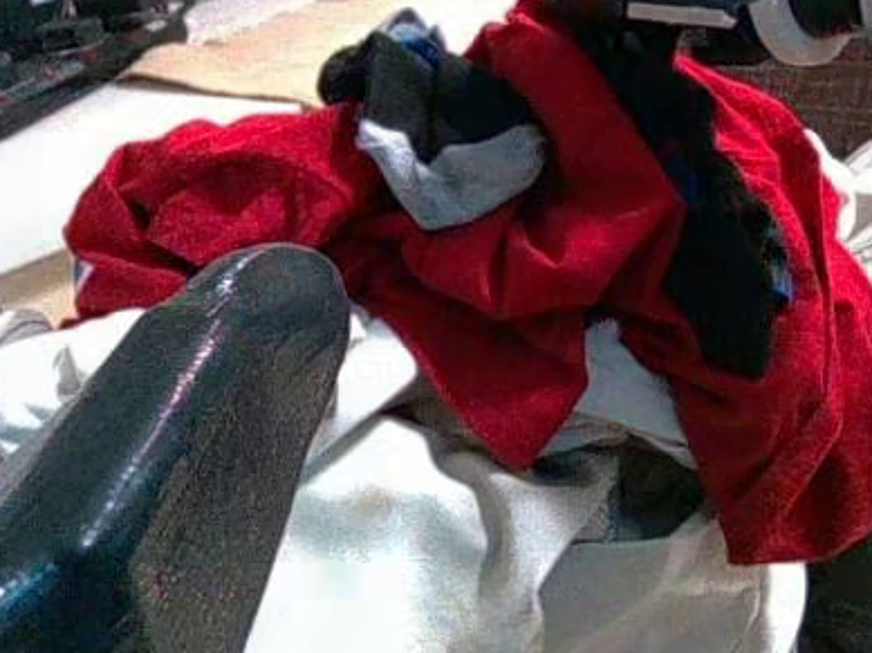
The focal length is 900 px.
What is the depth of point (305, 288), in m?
0.090
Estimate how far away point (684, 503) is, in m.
0.337
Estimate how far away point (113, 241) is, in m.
0.349
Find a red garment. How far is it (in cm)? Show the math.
Location: (492, 299)
Edge pixels: (461, 417), (594, 69)
Apparent size = √((594 − 461)² + (417 − 69)²) = 373 px
Real size ≈ 13.5 cm
Depth = focal length × real size ÷ apparent size = 900 × 13.5 ÷ 373 = 32.6 cm
